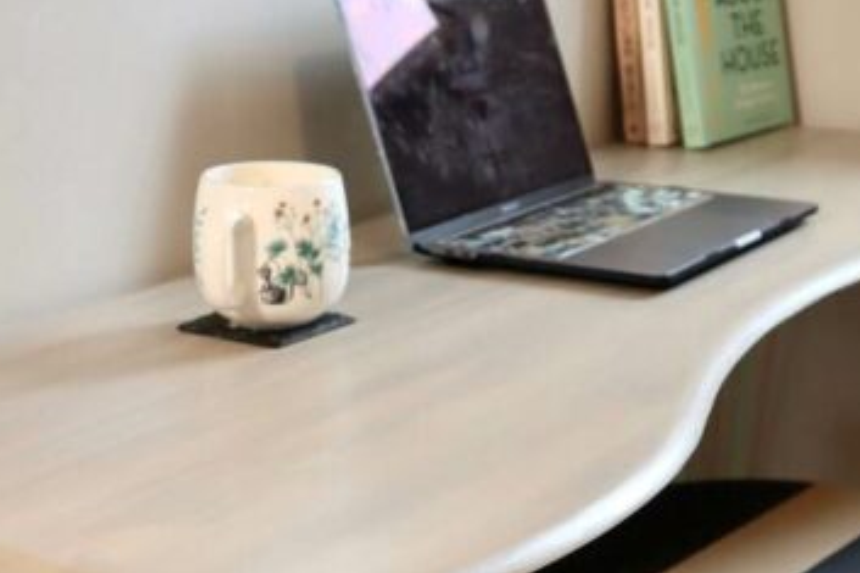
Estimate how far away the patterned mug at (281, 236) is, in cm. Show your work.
Edge pixels: (270, 161), (270, 331)
Real size: about 11.9 cm
Size in the image = 331 - 161 = 170 px
Focal length: about 1740 px
Distance = focal length * real size / size in the image = 1740 * 11.9 / 170 = 121.8 cm
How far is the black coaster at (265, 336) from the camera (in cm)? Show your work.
Edge pixels: (177, 329), (350, 325)
Real size: about 12.6 cm
Size in the image = sqrt((350 - 177)^2 + (329 - 325)^2) = 173 px
Distance = focal length * real size / size in the image = 1740 * 12.6 / 173 = 126.7 cm
